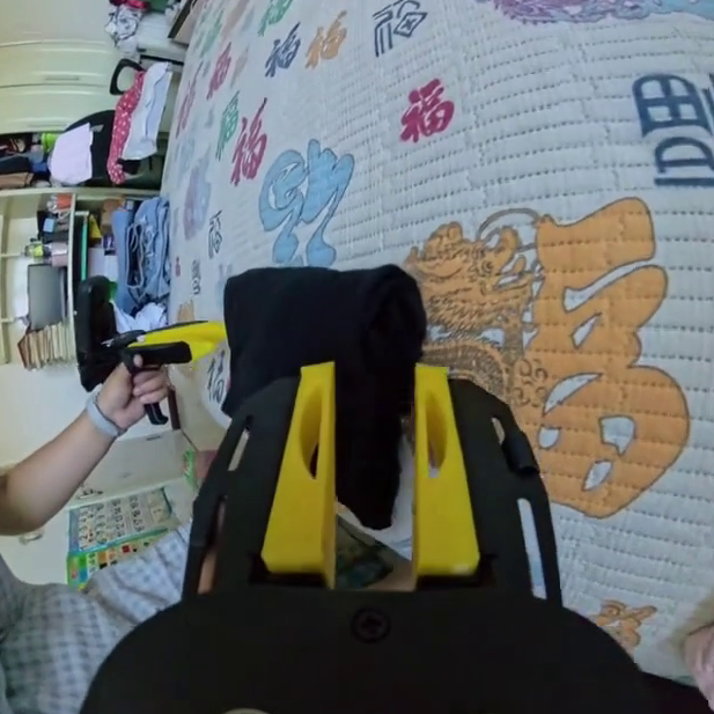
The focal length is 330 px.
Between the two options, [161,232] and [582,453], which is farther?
[161,232]

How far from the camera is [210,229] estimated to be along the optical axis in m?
0.503

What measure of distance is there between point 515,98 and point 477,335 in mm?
147

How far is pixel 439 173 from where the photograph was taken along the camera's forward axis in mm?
189

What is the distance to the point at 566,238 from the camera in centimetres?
14.0

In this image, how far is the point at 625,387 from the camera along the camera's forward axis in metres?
0.125

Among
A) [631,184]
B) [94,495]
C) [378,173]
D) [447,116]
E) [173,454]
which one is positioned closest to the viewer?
[631,184]

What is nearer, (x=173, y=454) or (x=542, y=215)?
(x=542, y=215)

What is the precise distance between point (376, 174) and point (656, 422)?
24.3 cm

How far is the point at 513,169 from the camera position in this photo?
0.154 meters

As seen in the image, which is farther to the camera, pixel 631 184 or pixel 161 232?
pixel 161 232

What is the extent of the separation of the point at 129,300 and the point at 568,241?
0.927 meters

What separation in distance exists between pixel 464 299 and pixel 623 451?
0.124m

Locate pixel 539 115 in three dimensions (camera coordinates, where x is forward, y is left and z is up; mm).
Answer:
(136, -100, 137)

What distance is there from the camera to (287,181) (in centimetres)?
31.4

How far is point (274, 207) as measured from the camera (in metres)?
0.337

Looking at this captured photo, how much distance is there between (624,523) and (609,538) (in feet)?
0.045

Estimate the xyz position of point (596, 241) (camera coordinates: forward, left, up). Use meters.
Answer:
(0.129, -0.117, 0.059)

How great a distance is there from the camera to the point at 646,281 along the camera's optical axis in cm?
11.4

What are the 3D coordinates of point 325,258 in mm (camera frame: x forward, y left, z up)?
(282, 28, 87)

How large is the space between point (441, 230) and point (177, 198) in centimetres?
76.8

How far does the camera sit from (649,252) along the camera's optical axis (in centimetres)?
11.1

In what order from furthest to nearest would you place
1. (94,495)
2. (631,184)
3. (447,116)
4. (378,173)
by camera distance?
(94,495), (378,173), (447,116), (631,184)
